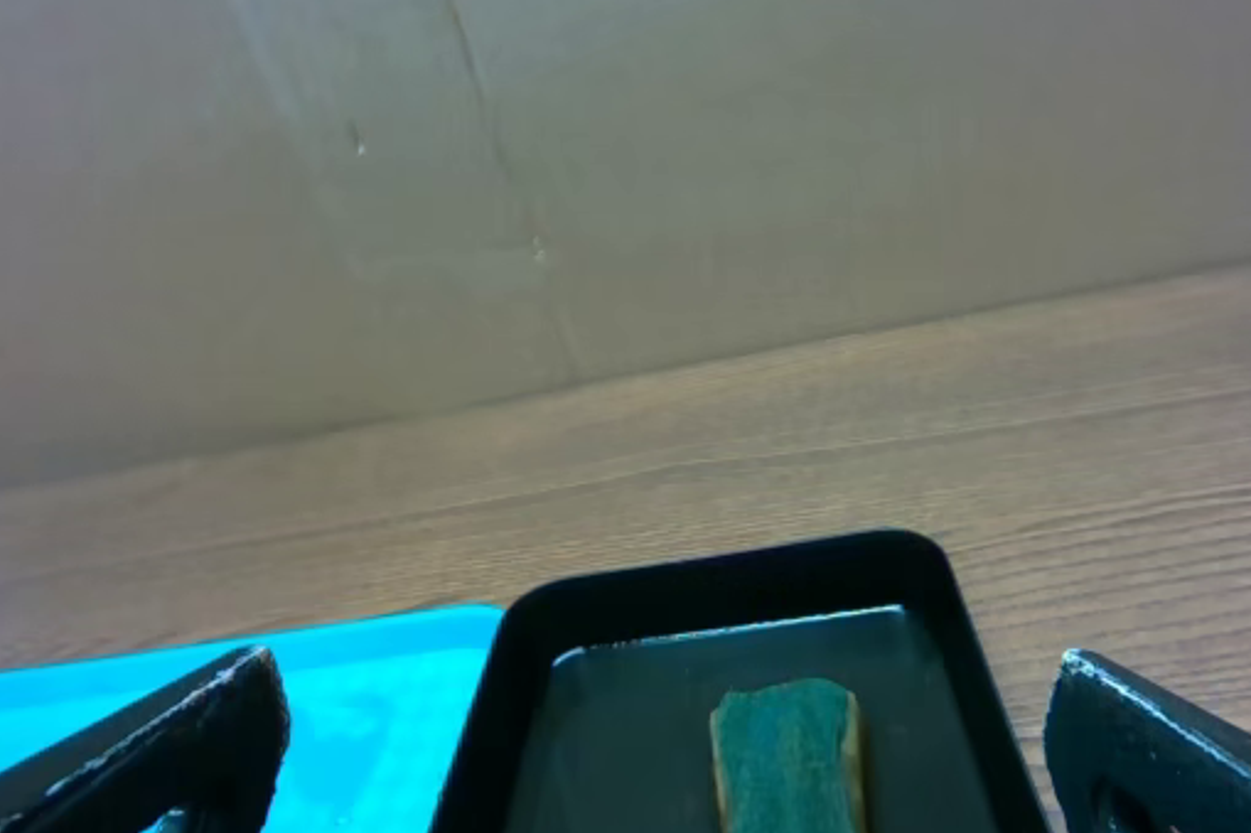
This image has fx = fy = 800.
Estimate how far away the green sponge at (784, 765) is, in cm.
25.7
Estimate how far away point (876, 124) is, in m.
0.540
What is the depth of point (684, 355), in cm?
63.8
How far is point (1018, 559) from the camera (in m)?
0.358
